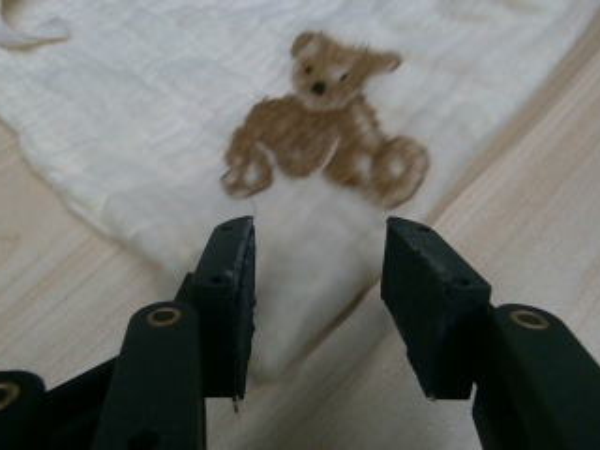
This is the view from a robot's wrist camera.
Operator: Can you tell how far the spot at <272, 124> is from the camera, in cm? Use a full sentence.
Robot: From the lens, the spot at <272, 124> is about 14.4 centimeters away.
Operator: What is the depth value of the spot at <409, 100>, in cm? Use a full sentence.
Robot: The camera is separated from the spot at <409, 100> by 14.8 centimeters.
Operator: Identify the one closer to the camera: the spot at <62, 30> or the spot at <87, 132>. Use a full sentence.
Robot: Out of the spot at <62, 30> and the spot at <87, 132>, closest to the camera is the spot at <87, 132>.
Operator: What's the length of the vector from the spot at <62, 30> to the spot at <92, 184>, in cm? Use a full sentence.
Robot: The real-world distance between the spot at <62, 30> and the spot at <92, 184> is approximately 8.3 centimeters.
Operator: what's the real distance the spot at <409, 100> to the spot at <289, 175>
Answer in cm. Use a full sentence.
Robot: Measured point to point, the spot at <409, 100> and the spot at <289, 175> are 5.3 centimeters apart.
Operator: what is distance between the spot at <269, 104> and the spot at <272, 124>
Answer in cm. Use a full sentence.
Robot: Between the spot at <269, 104> and the spot at <272, 124>, the distance is 1.0 centimeters.
